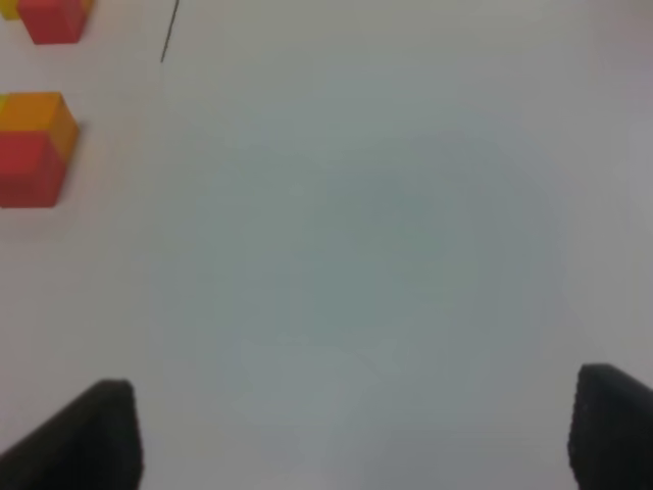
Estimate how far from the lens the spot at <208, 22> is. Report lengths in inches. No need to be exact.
around 23 in

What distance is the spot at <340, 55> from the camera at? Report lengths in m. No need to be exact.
around 0.55 m

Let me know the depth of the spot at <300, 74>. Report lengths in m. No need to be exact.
around 0.54 m

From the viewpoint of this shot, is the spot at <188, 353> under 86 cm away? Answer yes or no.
yes

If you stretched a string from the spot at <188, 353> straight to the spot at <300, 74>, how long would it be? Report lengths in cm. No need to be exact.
around 27 cm

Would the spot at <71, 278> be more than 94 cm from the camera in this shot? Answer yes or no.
no

